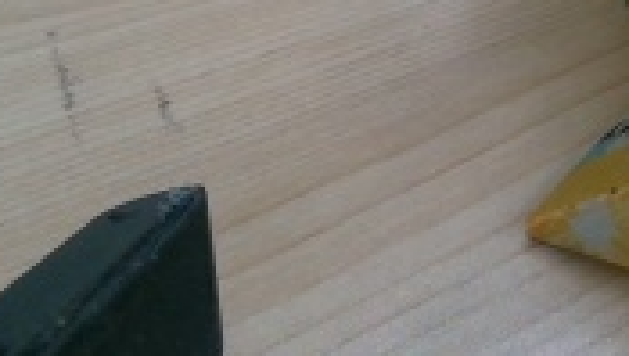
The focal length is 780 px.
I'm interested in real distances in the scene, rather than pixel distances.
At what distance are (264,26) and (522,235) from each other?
0.09m

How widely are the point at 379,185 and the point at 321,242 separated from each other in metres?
0.02

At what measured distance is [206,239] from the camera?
0.10 meters

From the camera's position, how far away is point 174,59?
0.21m

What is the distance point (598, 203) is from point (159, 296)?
95mm

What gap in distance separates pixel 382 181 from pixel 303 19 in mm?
58

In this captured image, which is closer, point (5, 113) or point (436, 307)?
point (436, 307)

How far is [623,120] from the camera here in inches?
6.94

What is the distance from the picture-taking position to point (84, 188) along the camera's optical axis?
7.60 inches

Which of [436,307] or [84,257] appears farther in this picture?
[436,307]

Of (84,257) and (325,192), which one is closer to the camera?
(84,257)

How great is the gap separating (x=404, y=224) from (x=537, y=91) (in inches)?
1.98

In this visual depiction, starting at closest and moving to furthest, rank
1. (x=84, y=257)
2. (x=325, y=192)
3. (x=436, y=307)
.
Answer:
(x=84, y=257), (x=436, y=307), (x=325, y=192)

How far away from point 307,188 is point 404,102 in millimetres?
33

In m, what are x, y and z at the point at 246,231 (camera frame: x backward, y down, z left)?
(-0.179, 0.012, 0.014)

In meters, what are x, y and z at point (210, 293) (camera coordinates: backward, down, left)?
(-0.098, 0.014, 0.012)

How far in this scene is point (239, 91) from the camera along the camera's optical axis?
203 mm

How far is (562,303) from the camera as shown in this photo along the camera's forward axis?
157 mm

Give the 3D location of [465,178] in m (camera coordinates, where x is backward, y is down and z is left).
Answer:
(-0.178, 0.000, -0.035)

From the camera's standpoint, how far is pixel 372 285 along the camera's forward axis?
16.6 centimetres

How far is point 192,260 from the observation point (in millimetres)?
93

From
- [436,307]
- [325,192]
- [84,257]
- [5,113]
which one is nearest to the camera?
[84,257]

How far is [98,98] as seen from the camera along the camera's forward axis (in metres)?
0.21
